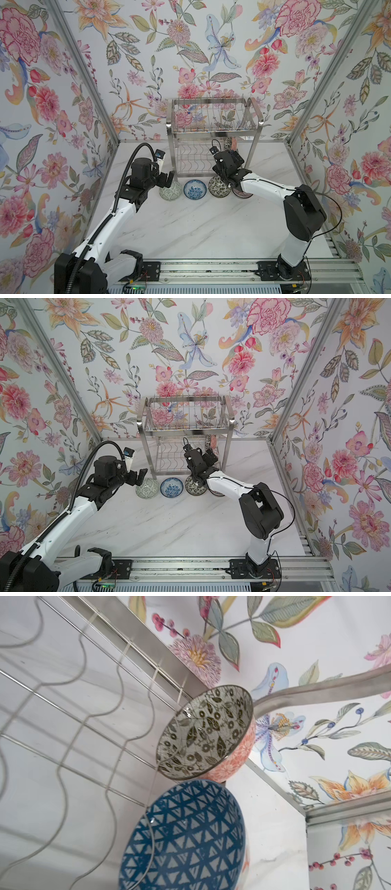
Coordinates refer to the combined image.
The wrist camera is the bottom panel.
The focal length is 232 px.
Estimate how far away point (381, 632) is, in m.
0.298
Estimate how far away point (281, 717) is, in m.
0.428
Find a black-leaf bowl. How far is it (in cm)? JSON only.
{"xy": [205, 730], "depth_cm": 29.3}
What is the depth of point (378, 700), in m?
0.367
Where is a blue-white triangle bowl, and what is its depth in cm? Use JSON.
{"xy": [182, 862], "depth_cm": 21.3}
